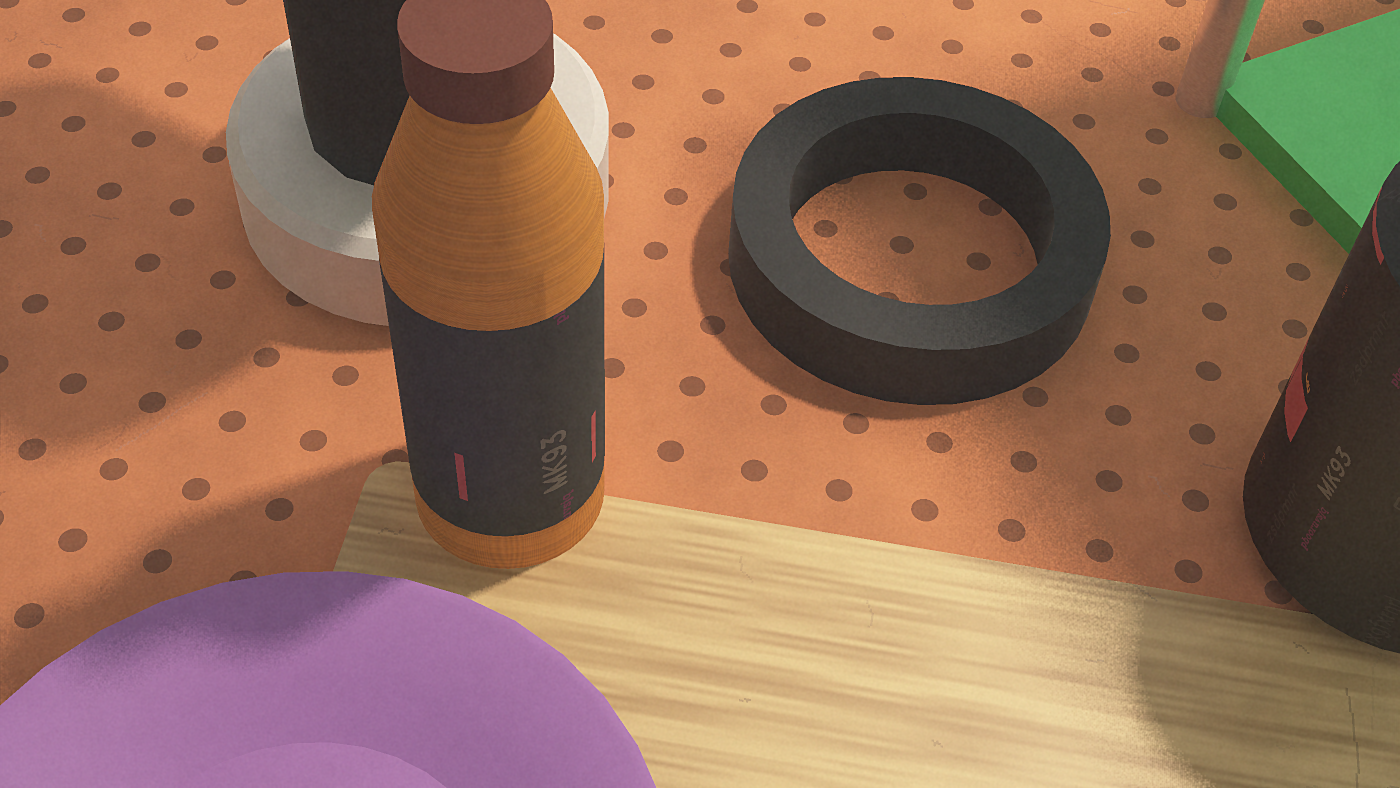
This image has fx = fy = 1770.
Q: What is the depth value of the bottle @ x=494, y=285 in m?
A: 0.367 m
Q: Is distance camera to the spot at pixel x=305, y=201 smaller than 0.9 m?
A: Yes
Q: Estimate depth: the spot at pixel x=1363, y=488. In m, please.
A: 0.409 m
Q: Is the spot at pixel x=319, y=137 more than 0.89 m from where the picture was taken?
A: No
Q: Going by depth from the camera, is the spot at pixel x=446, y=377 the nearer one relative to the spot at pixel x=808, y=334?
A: Yes
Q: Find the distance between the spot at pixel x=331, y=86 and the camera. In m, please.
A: 0.462 m
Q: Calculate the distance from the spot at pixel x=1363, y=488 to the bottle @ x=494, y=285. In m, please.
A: 0.205 m
